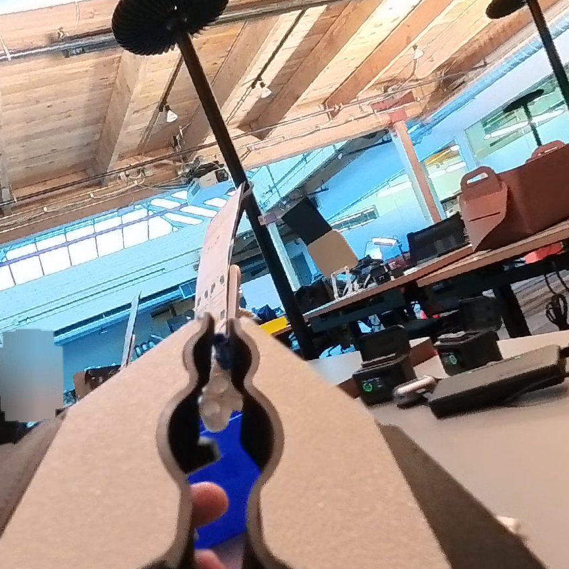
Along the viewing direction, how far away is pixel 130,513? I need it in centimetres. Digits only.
7
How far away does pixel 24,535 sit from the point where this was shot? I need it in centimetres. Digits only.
6
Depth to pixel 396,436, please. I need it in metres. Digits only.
0.09
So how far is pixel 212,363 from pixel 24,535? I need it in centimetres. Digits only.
7
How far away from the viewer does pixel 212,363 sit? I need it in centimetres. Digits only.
13
